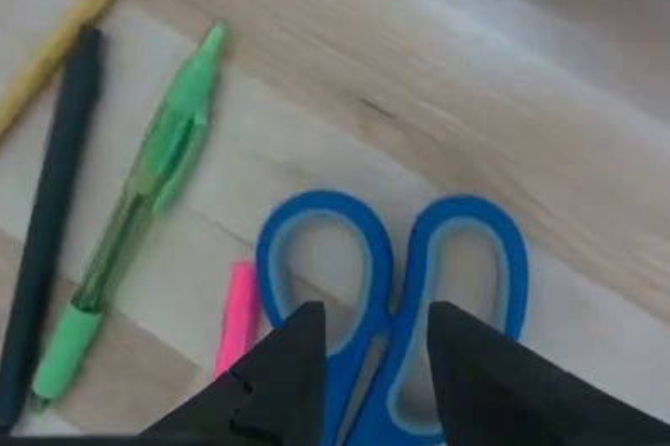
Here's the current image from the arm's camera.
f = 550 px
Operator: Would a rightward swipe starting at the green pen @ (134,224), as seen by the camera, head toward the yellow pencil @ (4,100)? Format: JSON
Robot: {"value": "no"}
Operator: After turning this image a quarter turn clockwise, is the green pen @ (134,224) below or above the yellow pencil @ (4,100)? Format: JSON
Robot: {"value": "below"}
